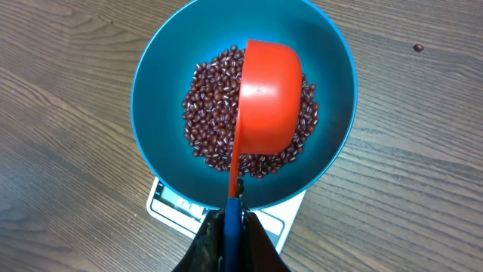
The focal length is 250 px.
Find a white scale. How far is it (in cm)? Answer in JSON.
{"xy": [182, 214], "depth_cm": 26.2}
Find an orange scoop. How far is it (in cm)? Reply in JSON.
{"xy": [269, 99], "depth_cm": 12.0}
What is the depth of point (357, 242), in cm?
23.7
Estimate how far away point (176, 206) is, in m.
0.27
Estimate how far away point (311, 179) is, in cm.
16.0
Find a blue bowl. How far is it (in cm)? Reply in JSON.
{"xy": [213, 23], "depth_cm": 21.2}
